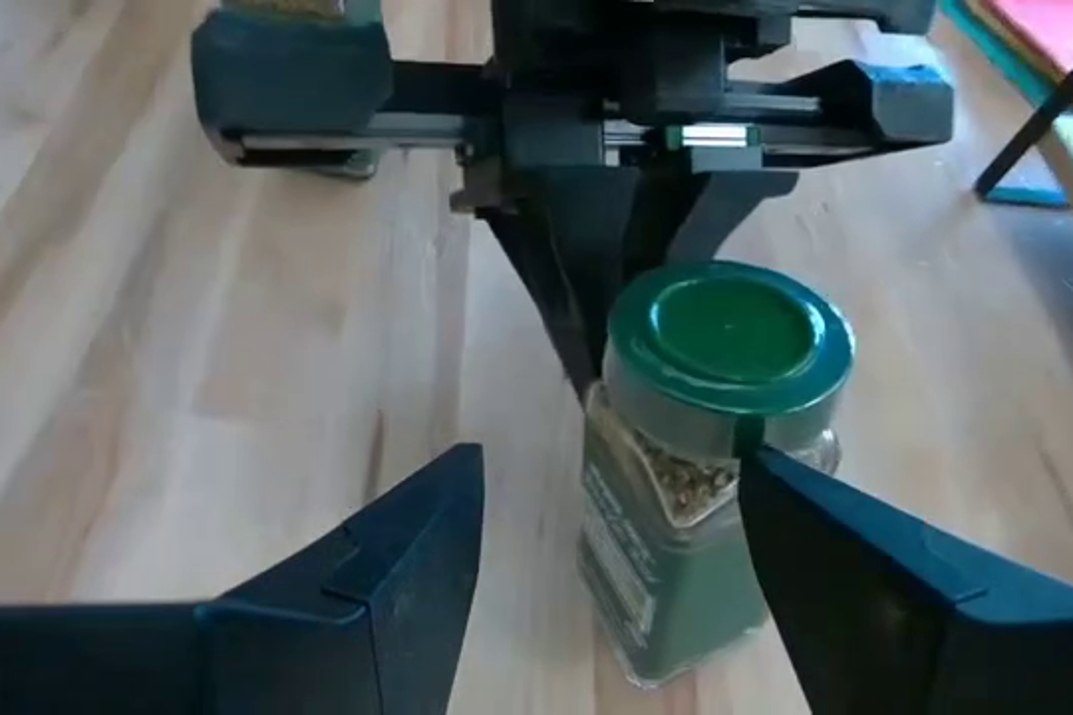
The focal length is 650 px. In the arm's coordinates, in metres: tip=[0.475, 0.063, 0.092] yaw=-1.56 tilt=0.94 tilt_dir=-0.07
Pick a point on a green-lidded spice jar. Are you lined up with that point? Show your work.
Green-lidded spice jar: pixel (704, 487)
Going straight down, the gripper lands at: (550, 604)
Error right in the picture ~ 0.018 m
Error up in the picture ~ 0.002 m
Picture right, in the arm's axes = (cos(yaw), sin(yaw)) = (cos(-1.56), sin(-1.56)) = (0.011, -1.000)
Picture up, in the arm's axes = (-sin(yaw), cos(yaw)) = (1.000, 0.011)
Move = error right * picture right + error up * picture up = 0.018 * (0.011, -1.000) + 0.002 * (1.000, 0.011) = (0.002, -0.018) m
Goal = tip + move = (0.475, 0.063) + (0.002, -0.018) = (0.477, 0.045) m
Distance to move = sqrt(0.002**2 + (-0.018)**2) = 0.018 m
Lined up (within 0.02 m)? 0.018 < 0.02, so yes
